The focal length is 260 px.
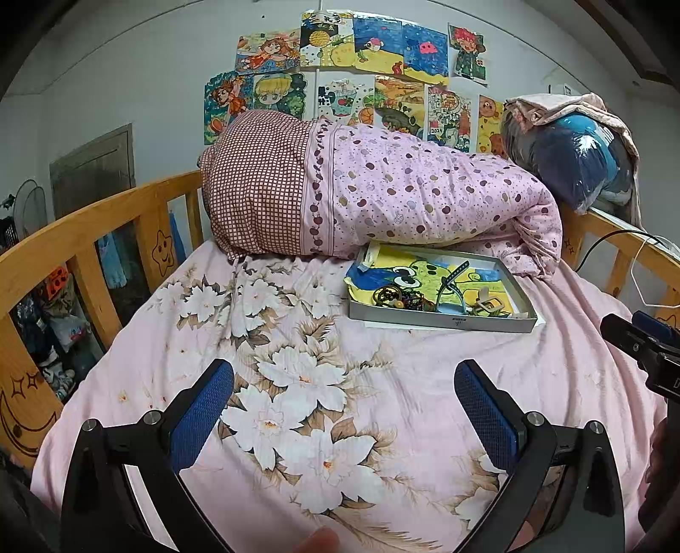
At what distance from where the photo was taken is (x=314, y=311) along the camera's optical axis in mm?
443

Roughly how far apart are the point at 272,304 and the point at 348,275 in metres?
0.143

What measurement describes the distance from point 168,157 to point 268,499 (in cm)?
143.5

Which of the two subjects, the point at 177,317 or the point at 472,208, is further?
the point at 472,208

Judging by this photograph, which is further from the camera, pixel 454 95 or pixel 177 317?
pixel 454 95

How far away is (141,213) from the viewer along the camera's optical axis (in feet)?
1.237

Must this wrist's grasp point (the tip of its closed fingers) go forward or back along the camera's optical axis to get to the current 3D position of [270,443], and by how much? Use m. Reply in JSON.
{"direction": "forward", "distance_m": 0.096}

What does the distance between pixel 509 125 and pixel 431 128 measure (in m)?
0.485

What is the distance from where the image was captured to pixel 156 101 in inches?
32.39

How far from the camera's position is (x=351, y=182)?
21.16 inches

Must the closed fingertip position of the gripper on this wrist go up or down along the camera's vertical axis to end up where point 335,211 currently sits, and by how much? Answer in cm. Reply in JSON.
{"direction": "up", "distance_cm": 18.8}

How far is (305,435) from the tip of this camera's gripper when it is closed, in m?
0.165

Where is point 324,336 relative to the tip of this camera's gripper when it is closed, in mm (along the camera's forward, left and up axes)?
(254, 25, -39)

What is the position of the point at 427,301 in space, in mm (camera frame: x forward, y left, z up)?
(470, -161, -28)

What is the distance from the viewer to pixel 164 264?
0.482m

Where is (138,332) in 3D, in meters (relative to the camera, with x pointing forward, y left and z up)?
(0.305, 0.308, -0.068)

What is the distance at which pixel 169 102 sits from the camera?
84.7cm

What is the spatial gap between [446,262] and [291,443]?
1.728ft

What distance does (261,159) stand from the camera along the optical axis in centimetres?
53.3

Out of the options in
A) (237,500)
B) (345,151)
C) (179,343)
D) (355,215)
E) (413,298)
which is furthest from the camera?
(345,151)

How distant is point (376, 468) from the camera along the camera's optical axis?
8.07 inches

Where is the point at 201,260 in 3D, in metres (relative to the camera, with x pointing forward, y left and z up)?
(0.523, 0.313, 0.059)

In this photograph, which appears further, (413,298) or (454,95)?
(454,95)

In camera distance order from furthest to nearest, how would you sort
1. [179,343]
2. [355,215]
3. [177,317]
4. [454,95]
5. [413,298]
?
1. [454,95]
2. [355,215]
3. [413,298]
4. [177,317]
5. [179,343]

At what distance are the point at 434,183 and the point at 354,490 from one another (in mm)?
579

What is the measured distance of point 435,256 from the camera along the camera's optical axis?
0.600 meters

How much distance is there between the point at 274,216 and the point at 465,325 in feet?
1.412
